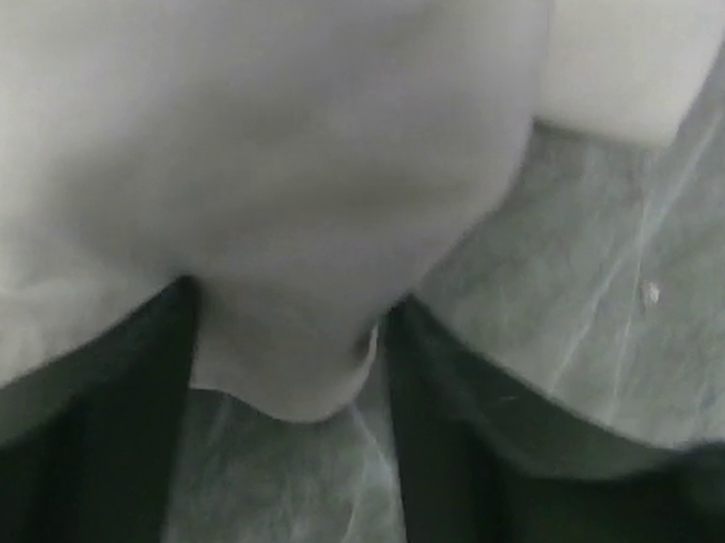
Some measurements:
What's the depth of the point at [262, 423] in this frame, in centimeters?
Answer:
It's about 16.9 centimeters away.
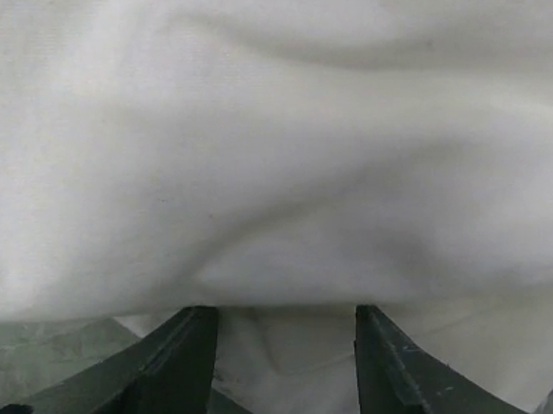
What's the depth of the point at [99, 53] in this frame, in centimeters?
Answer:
It's about 12.3 centimeters away.
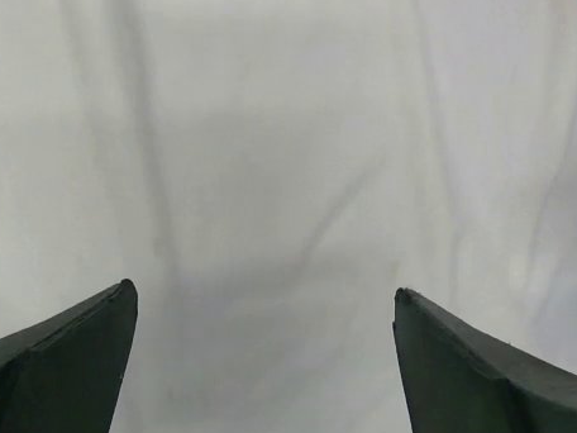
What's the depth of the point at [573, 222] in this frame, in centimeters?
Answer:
It's about 40.0 centimeters away.
